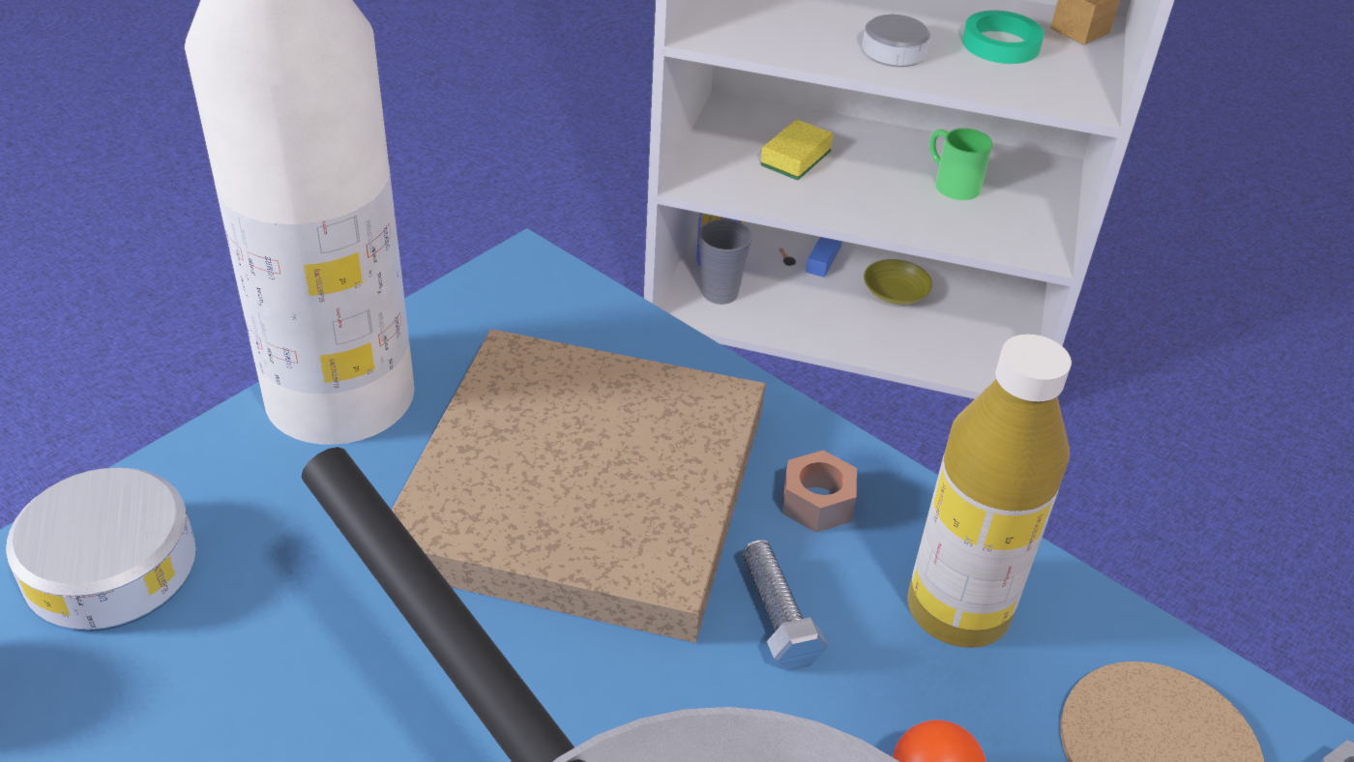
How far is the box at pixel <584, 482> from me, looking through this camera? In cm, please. roughly 71.4 cm
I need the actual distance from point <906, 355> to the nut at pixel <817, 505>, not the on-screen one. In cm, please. roughly 132.3 cm
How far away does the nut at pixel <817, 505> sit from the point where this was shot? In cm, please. roughly 71.6 cm
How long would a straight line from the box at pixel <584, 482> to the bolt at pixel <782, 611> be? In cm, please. roughly 13.0 cm
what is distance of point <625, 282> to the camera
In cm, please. roughly 212.6 cm
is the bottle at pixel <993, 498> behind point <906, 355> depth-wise no
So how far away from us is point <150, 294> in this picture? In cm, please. roughly 204.7 cm
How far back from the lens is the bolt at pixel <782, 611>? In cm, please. roughly 66.3 cm
